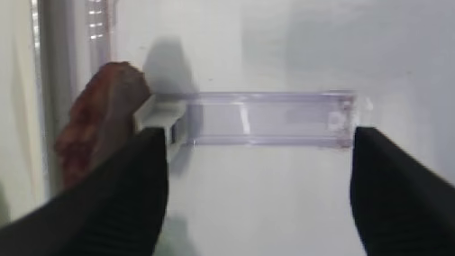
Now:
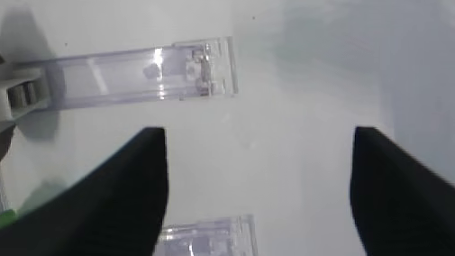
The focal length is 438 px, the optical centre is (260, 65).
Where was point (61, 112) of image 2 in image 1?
[194, 148]
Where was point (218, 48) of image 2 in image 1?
[368, 100]
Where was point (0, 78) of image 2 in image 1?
[151, 112]
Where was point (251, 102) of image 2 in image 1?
hidden
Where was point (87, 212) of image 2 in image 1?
on the gripper
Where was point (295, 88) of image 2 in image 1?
[442, 151]
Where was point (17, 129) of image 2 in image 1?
hidden
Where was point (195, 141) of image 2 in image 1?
[328, 192]
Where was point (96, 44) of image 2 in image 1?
[242, 83]
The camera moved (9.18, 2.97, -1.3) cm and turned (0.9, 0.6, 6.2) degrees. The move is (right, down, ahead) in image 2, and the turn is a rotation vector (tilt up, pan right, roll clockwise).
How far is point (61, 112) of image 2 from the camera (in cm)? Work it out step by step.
Match in image 1: (194, 148)
Lens distortion: small
Without the rotation = (194, 148) rotated by (-0.9, -0.6, -6.2) degrees = (199, 162)
Disparity in x = 199 - 61 = 138 px
Pixels from centre = 199 - 260 = -61 px
Depth = (focal length * move right - pixels from centre * move ahead) / disparity = (438 * 9.18 - (-61) * (-1.3)) / 138 = (4020.84 - 79.3) / 138 = 3941.54 / 138 = 28.6 cm
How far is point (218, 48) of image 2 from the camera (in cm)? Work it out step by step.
Match in image 1: (368, 100)
Lens distortion: small
Without the rotation = (368, 100) rotated by (-0.9, -0.6, -6.2) degrees = (367, 95)
Disparity in x = 367 - 218 = 149 px
Pixels from centre = 367 - 260 = 107 px
Depth = (focal length * move right - pixels from centre * move ahead) / disparity = (438 * 9.18 - 107 * (-1.3)) / 149 = (4020.84 - (-139.1)) / 149 = 4159.94 / 149 = 27.9 cm
